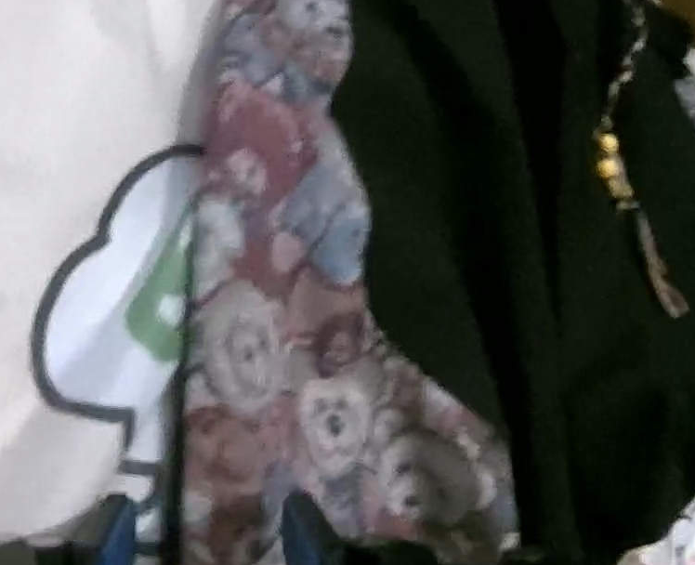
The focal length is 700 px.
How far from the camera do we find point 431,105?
9.93 inches

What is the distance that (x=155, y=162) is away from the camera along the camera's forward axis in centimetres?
17.8

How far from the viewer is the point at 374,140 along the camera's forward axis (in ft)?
0.76

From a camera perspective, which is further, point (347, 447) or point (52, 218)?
point (347, 447)

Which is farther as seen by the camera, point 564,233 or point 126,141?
point 564,233

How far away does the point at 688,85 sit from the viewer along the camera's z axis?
0.47 m

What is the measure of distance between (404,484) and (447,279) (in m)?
0.07

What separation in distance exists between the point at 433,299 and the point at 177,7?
0.13 m

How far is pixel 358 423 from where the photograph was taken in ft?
0.76

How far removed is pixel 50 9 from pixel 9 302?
0.08m

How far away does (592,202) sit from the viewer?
328 mm

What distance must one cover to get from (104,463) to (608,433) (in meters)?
0.23

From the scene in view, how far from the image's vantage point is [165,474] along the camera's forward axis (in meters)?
0.17

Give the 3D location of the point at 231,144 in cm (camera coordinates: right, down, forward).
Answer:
(-3.0, -3.7, 18.0)

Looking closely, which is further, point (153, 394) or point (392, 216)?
point (392, 216)

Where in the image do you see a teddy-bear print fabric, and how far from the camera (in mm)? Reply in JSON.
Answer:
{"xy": [281, 297], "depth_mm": 197}

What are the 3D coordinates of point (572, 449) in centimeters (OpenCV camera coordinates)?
(10.3, 7.1, 29.0)

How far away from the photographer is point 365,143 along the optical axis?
229 millimetres
